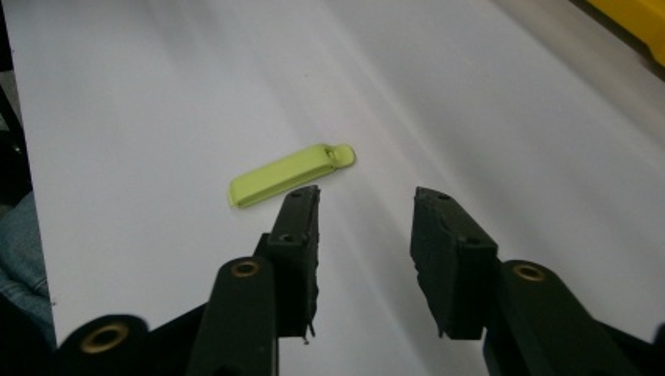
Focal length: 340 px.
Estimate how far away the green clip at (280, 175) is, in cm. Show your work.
Physical size ≈ 6.9 cm
Edges: (228, 196), (352, 147)
Size in the image = sqrt((352 - 228)^2 + (196 - 147)^2) = 133 px
Distance from the camera = focal length * physical size / size in the image = 340 * 6.9 / 133 = 17.6 cm
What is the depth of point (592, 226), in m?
0.153
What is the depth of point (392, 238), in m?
0.163
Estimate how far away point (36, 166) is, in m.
0.212
